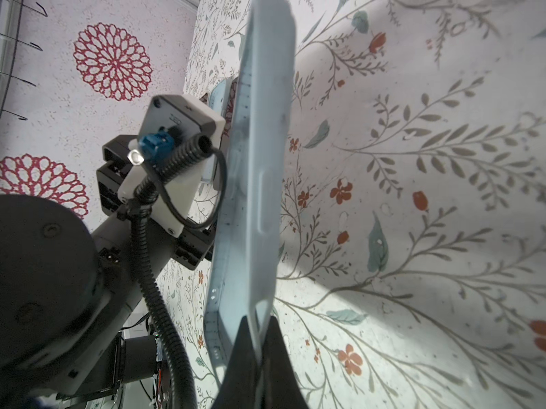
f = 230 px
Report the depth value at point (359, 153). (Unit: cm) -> 15.3
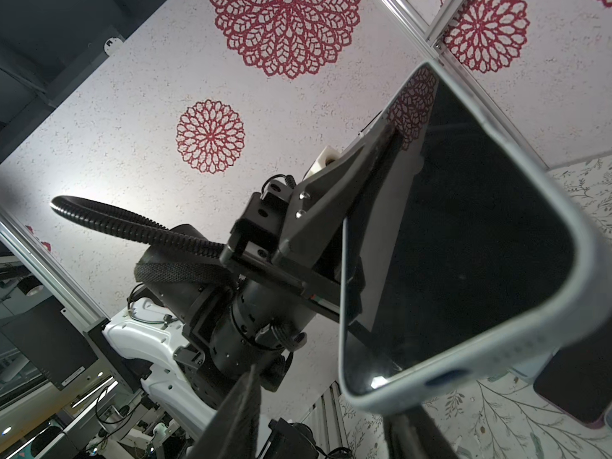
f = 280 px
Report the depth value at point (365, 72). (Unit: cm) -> 71.5
